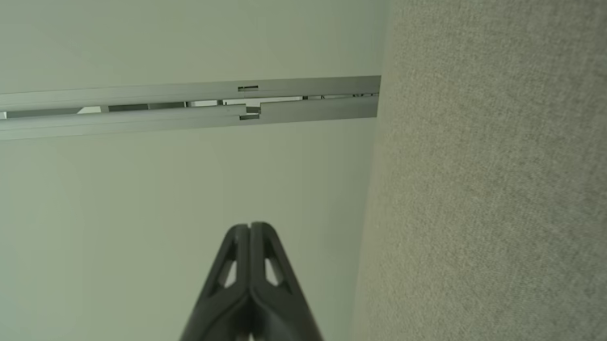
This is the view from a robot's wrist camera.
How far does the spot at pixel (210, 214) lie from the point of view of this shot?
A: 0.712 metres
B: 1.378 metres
A
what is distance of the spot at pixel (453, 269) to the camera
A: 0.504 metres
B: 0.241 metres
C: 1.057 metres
B
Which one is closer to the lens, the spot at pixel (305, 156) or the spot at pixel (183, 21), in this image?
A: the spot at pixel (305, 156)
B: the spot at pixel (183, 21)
B
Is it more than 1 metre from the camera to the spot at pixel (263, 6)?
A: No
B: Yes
A
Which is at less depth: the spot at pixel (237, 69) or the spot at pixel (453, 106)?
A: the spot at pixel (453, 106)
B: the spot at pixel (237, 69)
A
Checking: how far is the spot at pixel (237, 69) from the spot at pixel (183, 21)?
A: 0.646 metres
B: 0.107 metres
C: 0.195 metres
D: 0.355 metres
B
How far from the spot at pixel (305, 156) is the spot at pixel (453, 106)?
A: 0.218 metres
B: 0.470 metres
B
